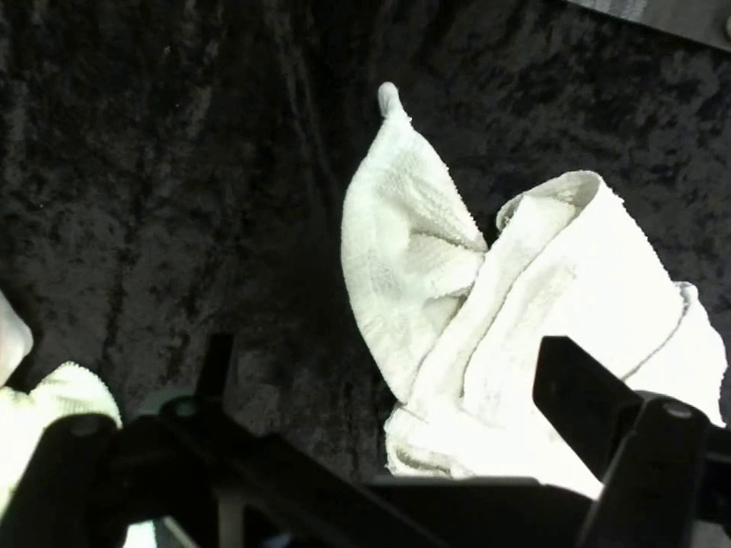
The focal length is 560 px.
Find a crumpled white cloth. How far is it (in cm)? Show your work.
Pixel: (578, 304)
Endpoints: (343, 273), (706, 313)
Span in the image = sqrt((706 - 343)**2 + (313 - 273)**2) = 365 px
True span ~ 17.8 cm
Distance = focal length * true span / span in the image = 560 * 17.8 / 365 = 27.3 cm
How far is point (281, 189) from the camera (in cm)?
29.5
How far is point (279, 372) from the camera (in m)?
0.313
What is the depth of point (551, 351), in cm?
15.0
